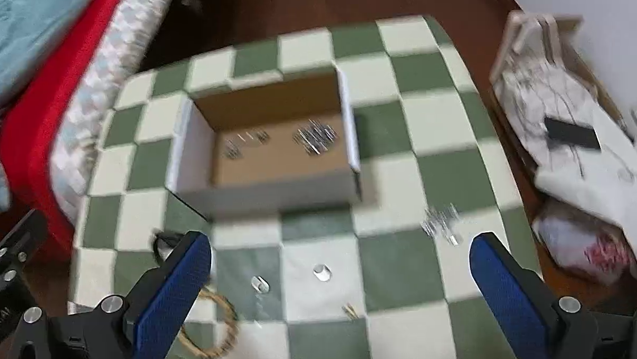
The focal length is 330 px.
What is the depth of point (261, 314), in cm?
27.7
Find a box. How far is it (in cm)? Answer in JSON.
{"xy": [252, 190], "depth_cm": 28.6}
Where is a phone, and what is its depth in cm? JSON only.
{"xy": [559, 131], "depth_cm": 59.5}
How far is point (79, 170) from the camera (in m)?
0.40
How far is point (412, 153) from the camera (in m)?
0.35
